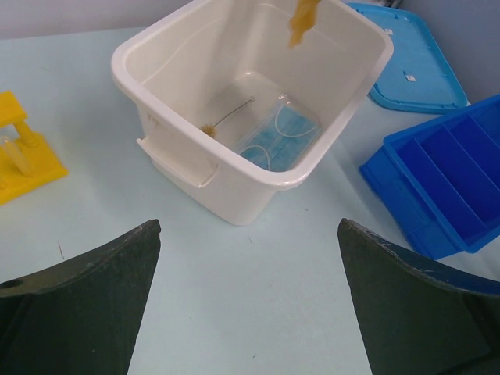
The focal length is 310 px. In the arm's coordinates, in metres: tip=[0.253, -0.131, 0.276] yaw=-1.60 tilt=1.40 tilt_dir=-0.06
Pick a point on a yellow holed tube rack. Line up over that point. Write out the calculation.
Yellow holed tube rack: pixel (30, 164)
Where the gripper would land: (208, 307)
Error right in the picture ≈ -0.237 m
Error up in the picture ≈ 0.157 m
Picture right, in the arm's axes = (cos(yaw), sin(yaw)) = (cos(-1.60), sin(-1.60)) = (-0.029, -1.000)
Picture up, in the arm's axes = (-sin(yaw), cos(yaw)) = (1.000, -0.029)
Move = error right × picture right + error up × picture up = -0.237 × (-0.029, -1.000) + 0.157 × (1.000, -0.029) = (0.164, 0.232) m
New position = tip + move = (0.253, -0.131) + (0.164, 0.232) = (0.417, 0.101) m
Length of the move = √(0.164² + 0.232²) = 0.284 m
Lined up already (within 0.02 m)? 0.284 ≥ 0.02, so no
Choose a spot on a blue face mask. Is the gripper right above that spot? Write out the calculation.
Blue face mask: pixel (287, 134)
Where the gripper would land: (208, 307)
Error right in the picture ≈ 0.116 m
Error up in the picture ≈ 0.286 m
Picture right, in the arm's axes = (cos(yaw), sin(yaw)) = (cos(-1.60), sin(-1.60)) = (-0.029, -1.000)
Picture up, in the arm's axes = (-sin(yaw), cos(yaw)) = (1.000, -0.029)
Move = error right × picture right + error up × picture up = 0.116 × (-0.029, -1.000) + 0.286 × (1.000, -0.029) = (0.283, -0.124) m
New position = tip + move = (0.253, -0.131) + (0.283, -0.124) = (0.536, -0.255) m
Length of the move = √(0.283² + (-0.124)²) = 0.309 m
Lined up (within 0.02 m)? 0.309 ≥ 0.02, so no
